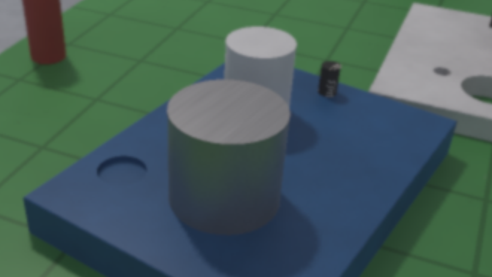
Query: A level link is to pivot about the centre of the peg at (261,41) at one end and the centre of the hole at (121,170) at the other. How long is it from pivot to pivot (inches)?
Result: 3.1 in
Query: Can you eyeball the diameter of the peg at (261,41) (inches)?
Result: 1.3 in
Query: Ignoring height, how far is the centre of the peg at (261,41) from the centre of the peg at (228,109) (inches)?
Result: 2.7 in
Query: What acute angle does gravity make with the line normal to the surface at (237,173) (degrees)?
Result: 90 deg
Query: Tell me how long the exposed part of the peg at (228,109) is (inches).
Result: 1.7 in
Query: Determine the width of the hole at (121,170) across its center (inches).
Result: 0.9 in
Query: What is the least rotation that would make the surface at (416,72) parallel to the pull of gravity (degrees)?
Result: 90 deg
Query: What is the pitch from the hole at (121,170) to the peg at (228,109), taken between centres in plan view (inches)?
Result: 1.9 in
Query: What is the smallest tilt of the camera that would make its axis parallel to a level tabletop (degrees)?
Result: 34 deg
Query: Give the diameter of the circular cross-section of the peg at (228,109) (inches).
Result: 1.8 in
